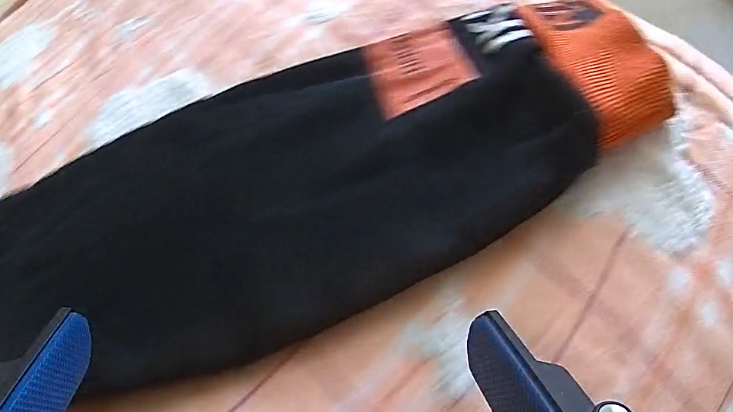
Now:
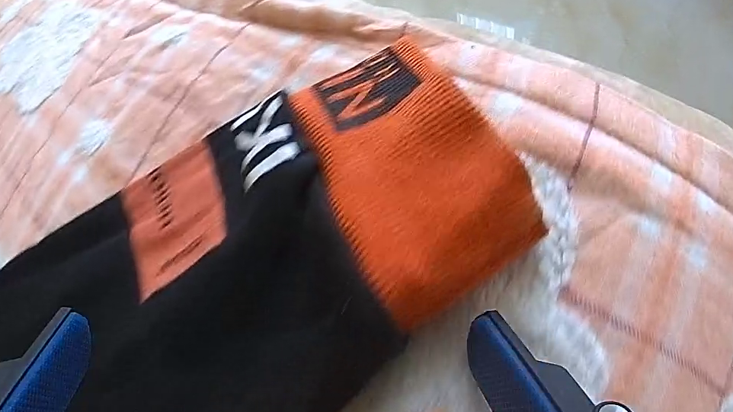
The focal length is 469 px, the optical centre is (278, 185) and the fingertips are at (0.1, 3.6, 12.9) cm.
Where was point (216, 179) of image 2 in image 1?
[459, 45]
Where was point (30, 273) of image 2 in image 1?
[263, 95]
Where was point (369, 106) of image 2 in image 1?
[571, 22]
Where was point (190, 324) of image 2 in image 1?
[443, 131]
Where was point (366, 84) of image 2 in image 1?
[567, 10]
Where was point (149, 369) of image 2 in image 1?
[401, 162]
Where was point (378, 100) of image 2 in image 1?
[576, 20]
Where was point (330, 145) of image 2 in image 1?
[549, 36]
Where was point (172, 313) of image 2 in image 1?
[425, 124]
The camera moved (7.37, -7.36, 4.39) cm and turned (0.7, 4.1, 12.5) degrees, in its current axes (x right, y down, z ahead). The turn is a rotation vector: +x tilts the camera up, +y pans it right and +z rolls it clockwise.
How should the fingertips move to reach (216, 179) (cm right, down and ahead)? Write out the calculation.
Same point in image 1: (459, 45)
Lens distortion: too large to triangulate
Depth by eye ≈ 16.0 cm
Right of the camera = (x − centre x) × depth ÷ focal length = (216 − 278) × 16.0 ÷ 469 = -2.1 cm
Down from the camera = (y − centre y) × depth ÷ focal length = (179 − 185) × 16.0 ÷ 469 = -0.2 cm
Offset = (right, down, depth) − fingertips = (-2.1, -0.2, 16.0) − (0.1, 3.6, 12.9) = (-2.2, -3.8, 3.1) cm
Between the fingers? no
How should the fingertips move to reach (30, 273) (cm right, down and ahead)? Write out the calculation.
Same point in image 1: (263, 95)
Lens distortion: too large to triangulate
Depth by eye ≈ 17.8 cm
Right of the camera ≈ -10.6 cm
Down from the camera ≈ 3.8 cm
Offset = (right, down, depth) − fingertips = (-10.6, 3.8, 17.8) − (0.1, 3.6, 12.9) = (-10.7, 0.2, 4.9) cm
Between the fingers? no
